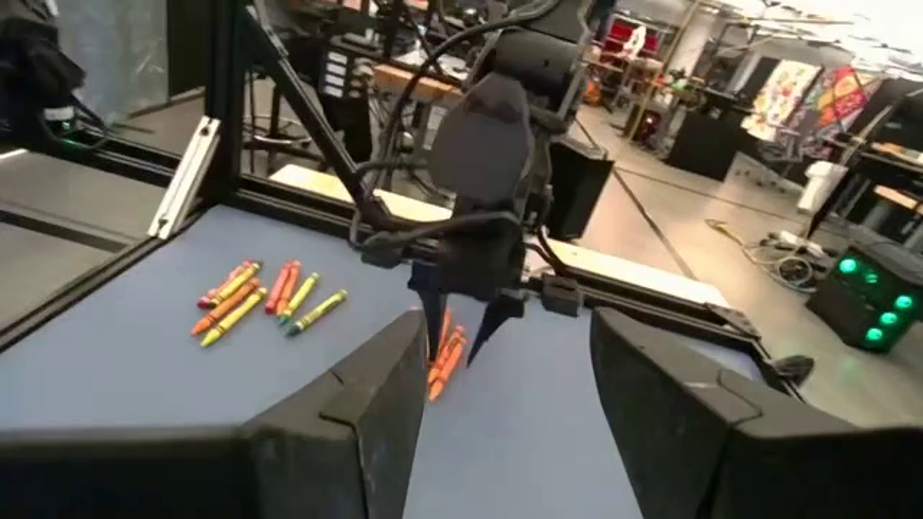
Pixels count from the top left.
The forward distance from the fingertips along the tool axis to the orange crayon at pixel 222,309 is 11.0 in.
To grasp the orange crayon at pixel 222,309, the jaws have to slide left.
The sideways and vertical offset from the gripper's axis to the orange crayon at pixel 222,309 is 8.8 in left and 5.4 in down.
